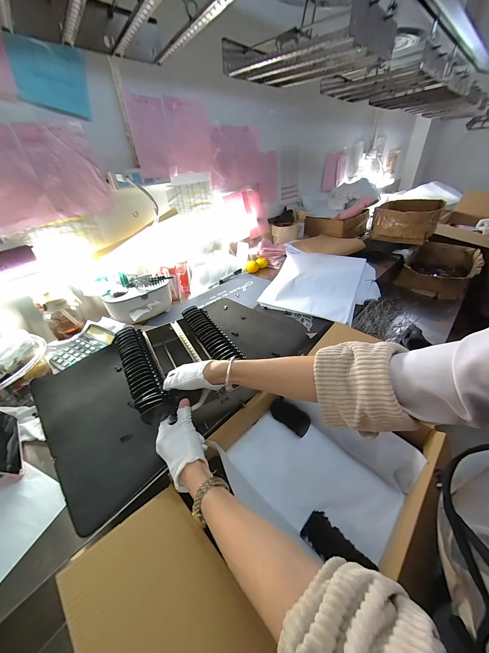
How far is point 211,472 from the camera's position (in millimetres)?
364

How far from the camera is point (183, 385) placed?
0.422 metres

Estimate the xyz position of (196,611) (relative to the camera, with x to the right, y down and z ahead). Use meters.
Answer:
(-0.057, 0.340, 0.292)

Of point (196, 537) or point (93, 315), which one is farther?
point (93, 315)

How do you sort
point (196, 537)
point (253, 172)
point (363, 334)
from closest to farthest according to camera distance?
point (196, 537), point (363, 334), point (253, 172)

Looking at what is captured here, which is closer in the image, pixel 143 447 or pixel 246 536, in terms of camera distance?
pixel 246 536

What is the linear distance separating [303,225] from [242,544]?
135.4cm

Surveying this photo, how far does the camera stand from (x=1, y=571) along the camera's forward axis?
1.089 ft

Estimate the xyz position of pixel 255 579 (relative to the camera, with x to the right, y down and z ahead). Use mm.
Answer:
(11, 242, 233)

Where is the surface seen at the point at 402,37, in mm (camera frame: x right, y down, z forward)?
(482, -883, 690)

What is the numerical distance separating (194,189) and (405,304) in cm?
103.3

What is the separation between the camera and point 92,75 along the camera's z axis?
1.907 feet

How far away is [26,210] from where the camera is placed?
1.996 ft

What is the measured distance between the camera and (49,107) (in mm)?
578

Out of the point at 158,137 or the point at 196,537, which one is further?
the point at 158,137

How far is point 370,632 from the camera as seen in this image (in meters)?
0.166

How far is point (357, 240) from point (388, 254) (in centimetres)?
16.7

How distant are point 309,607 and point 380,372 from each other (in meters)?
0.221

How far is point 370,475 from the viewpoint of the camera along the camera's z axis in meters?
0.484

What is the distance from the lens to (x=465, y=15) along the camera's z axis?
140.7cm

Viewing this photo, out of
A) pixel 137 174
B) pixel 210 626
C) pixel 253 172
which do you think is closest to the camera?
pixel 210 626

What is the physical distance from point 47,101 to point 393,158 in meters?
2.615

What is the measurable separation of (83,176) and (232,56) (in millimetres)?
507
